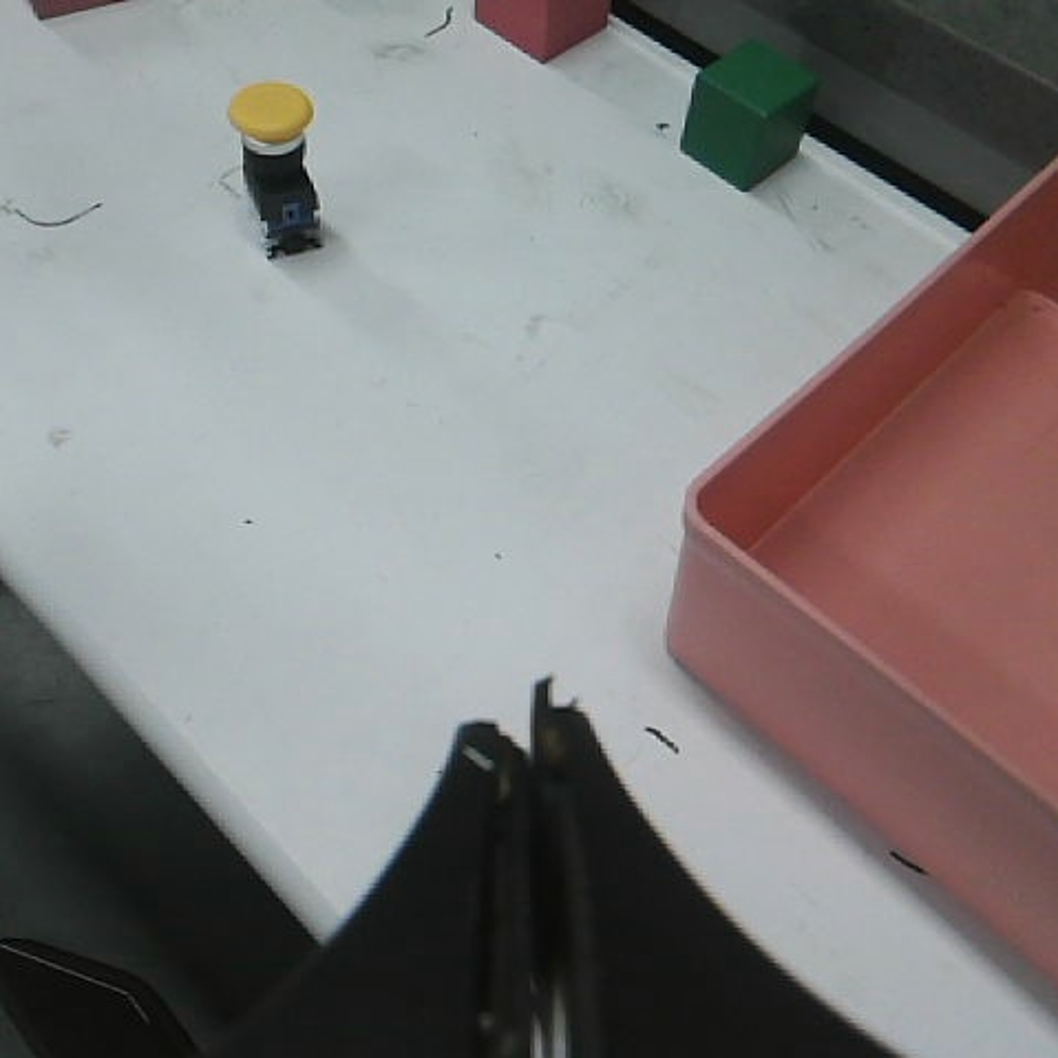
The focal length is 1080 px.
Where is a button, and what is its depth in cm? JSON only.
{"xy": [274, 166], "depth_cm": 50.8}
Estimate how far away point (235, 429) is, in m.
0.490
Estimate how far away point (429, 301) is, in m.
0.543
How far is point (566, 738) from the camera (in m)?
0.105
